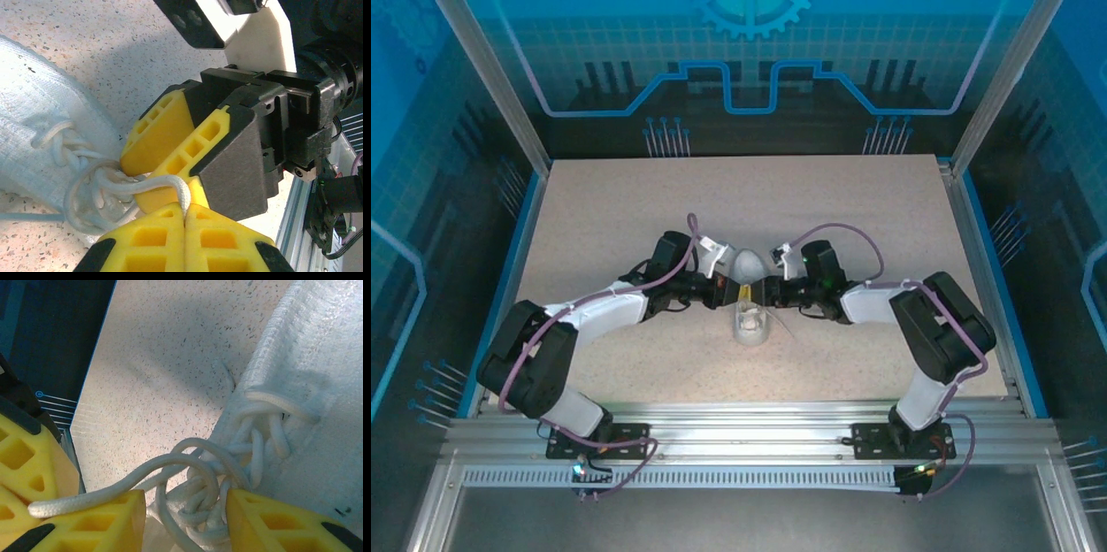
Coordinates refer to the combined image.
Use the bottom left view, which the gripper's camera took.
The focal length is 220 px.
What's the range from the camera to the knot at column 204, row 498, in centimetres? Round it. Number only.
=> 10
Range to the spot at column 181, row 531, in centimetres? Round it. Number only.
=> 10
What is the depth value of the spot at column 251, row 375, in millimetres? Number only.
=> 110
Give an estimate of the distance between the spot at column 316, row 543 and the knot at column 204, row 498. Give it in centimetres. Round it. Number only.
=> 5
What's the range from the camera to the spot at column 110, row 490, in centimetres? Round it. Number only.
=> 8
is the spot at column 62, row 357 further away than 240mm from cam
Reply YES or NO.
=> YES
